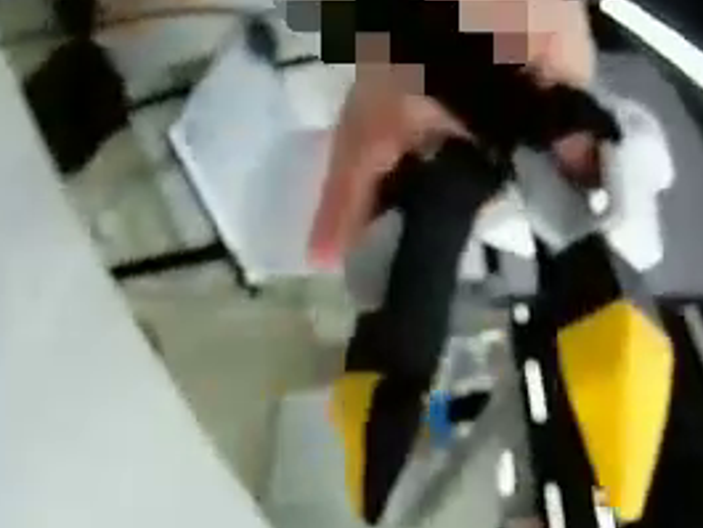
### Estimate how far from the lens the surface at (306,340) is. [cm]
395.1 centimetres

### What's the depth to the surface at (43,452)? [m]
0.460 metres

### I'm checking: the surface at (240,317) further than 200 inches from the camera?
Nope

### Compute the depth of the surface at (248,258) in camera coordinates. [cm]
72.8 centimetres

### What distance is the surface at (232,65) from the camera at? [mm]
732 millimetres

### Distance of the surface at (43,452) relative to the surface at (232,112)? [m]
0.468 metres

